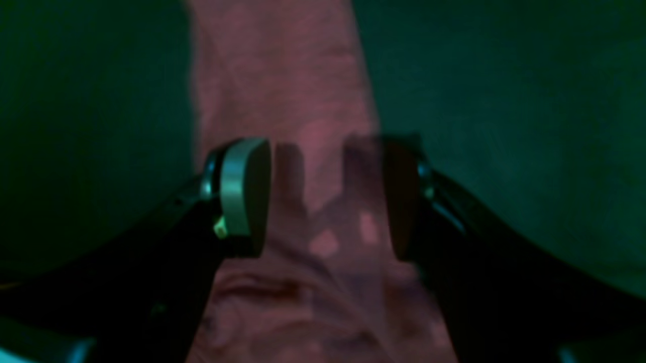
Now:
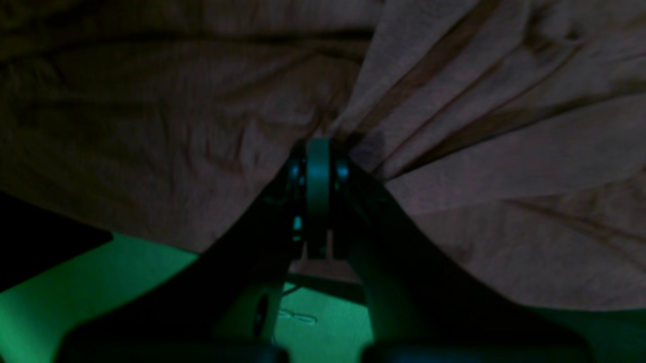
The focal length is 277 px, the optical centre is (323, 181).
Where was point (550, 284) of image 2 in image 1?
out of view
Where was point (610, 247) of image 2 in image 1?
out of view
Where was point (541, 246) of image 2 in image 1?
out of view
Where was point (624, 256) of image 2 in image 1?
out of view
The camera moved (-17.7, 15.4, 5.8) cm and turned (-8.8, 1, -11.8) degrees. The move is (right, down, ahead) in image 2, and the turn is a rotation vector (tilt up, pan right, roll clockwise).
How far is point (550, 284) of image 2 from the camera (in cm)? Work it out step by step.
Match in image 1: out of view, so can't triangulate
Estimated depth ≈ 18.0 cm
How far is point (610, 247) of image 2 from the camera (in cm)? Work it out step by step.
Match in image 1: out of view, so can't triangulate
Estimated depth ≈ 16.6 cm
